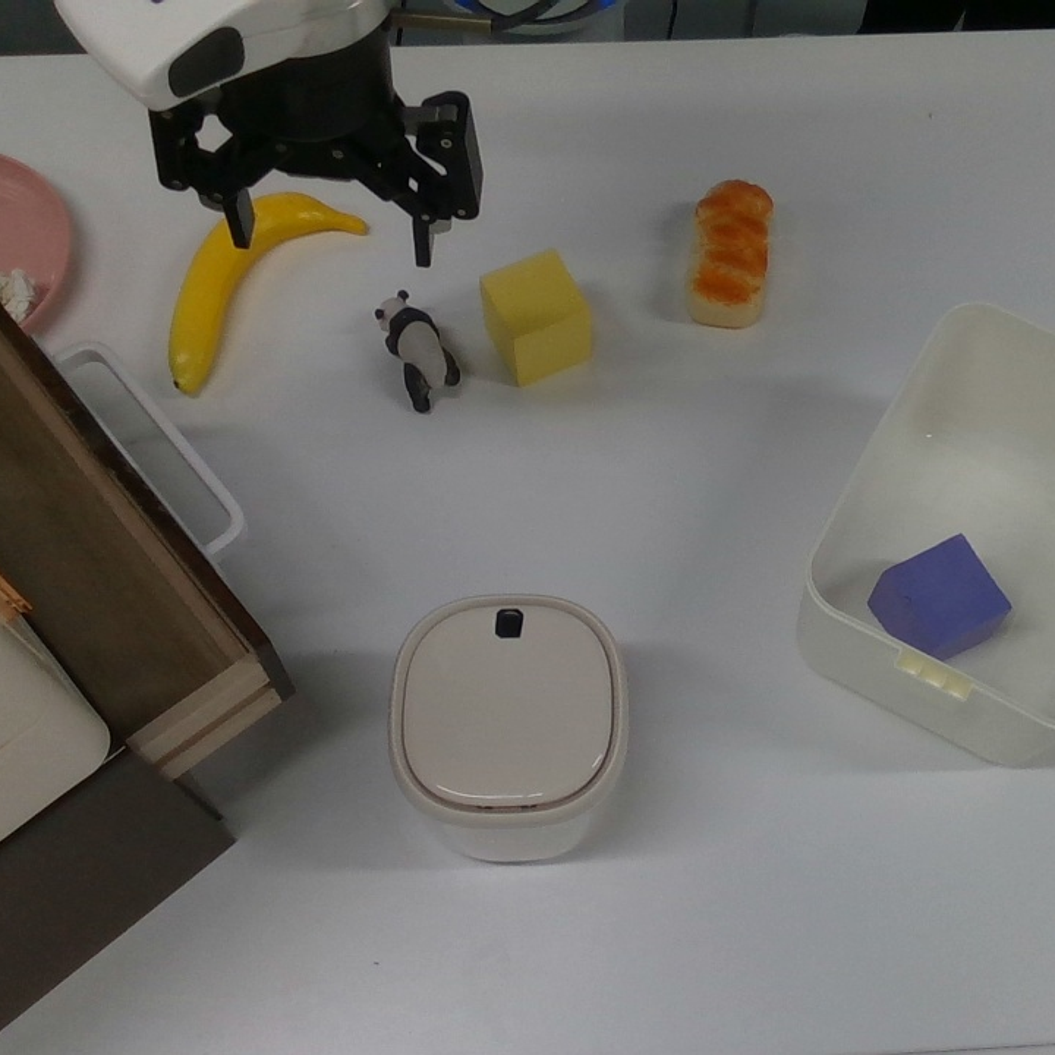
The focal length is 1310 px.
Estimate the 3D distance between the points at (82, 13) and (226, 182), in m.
0.148
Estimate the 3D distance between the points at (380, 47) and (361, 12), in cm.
4.2
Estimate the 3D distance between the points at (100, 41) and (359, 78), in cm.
10.7
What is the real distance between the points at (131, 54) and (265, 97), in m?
0.074
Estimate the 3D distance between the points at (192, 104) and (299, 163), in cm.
5.2
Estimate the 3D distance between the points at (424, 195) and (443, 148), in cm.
4.4
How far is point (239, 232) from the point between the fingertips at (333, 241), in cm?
4.7
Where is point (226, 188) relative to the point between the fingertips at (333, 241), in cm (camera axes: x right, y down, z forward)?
-3.9, -1.4, -5.3
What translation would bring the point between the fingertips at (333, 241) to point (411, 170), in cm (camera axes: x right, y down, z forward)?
4.8, -2.6, -4.1
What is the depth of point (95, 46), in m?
0.480
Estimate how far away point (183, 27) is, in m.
0.475
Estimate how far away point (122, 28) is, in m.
0.476
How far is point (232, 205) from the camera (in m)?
0.645
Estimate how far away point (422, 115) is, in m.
0.597
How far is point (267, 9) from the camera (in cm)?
48.4
